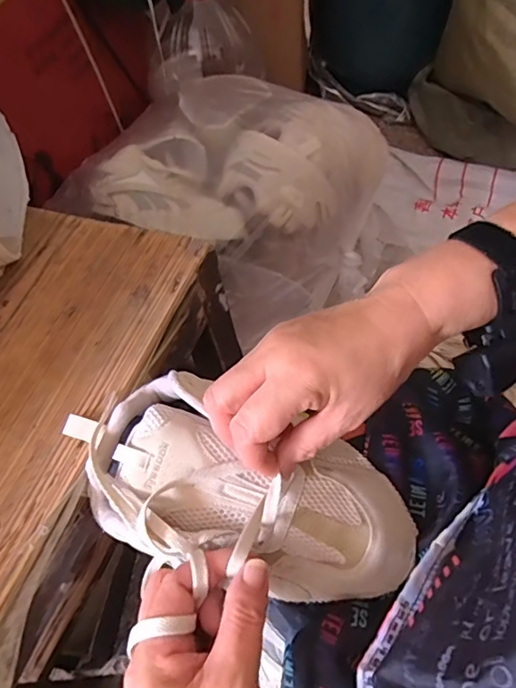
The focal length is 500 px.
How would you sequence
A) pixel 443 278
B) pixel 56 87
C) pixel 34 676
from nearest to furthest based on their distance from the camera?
pixel 443 278, pixel 34 676, pixel 56 87

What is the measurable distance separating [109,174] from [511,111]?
31.10 inches

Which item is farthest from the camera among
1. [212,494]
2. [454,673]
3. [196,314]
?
[196,314]

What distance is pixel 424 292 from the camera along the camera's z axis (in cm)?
28.9

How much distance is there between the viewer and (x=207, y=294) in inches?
19.08

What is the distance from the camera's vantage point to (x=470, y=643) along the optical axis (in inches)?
8.51

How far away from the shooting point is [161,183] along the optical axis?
24.44 inches

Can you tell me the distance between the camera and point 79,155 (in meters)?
0.863

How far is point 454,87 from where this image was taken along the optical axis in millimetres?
1069

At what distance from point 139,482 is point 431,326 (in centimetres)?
20.7

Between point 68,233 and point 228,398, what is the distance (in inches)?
11.44

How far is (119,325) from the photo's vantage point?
0.421 meters

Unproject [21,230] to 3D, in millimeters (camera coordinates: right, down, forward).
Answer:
(-228, -110, 482)

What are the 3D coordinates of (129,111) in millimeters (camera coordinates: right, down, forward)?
(-239, -430, 926)

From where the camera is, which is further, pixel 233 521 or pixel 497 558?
pixel 233 521

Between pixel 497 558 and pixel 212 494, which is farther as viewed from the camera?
pixel 212 494

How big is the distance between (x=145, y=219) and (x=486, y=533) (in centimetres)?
50.0

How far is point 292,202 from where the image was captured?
0.617 meters

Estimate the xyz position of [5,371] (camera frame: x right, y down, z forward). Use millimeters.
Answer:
(-205, 22, 406)

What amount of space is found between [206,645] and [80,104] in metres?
0.835

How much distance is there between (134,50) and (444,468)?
87.8 cm

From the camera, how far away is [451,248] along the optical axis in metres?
0.304
